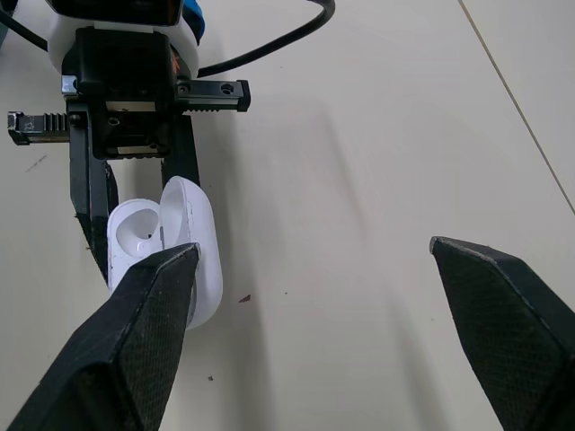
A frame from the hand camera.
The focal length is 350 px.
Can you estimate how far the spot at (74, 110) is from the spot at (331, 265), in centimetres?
14.4 cm.
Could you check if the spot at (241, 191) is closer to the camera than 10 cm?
Nope.
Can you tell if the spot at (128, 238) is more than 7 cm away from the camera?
Yep.
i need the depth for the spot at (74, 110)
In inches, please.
5.3 in.
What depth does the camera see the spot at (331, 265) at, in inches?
7.9 in.
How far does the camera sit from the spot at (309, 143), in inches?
9.3 in.
